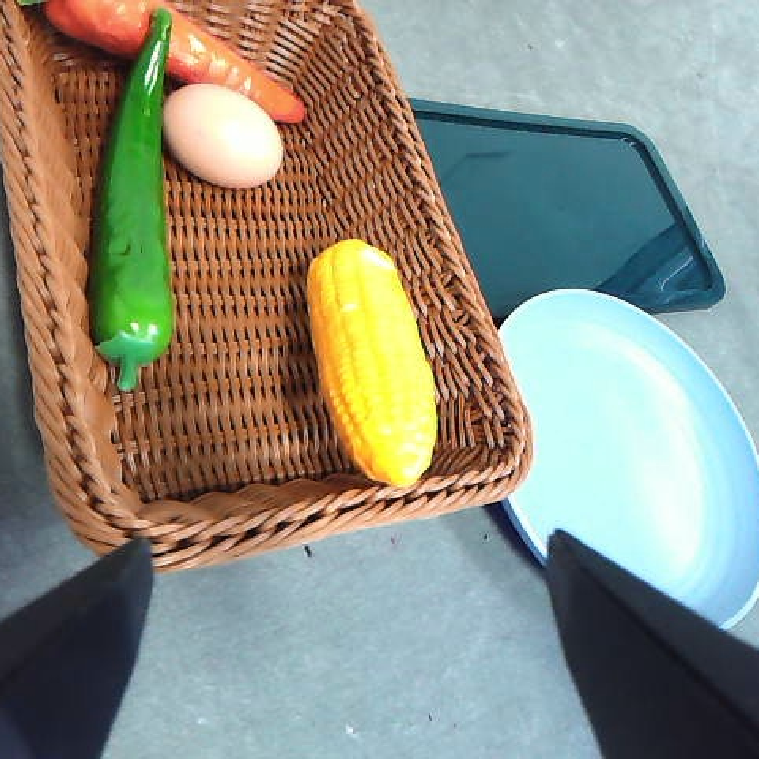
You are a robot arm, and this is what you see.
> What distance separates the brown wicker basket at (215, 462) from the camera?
30.2 cm
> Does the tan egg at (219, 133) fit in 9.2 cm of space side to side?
yes
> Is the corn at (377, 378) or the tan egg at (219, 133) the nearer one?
the corn
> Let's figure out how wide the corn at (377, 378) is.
4.5 cm
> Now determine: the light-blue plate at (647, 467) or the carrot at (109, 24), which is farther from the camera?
the light-blue plate
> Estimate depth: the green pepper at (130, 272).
28.5 cm
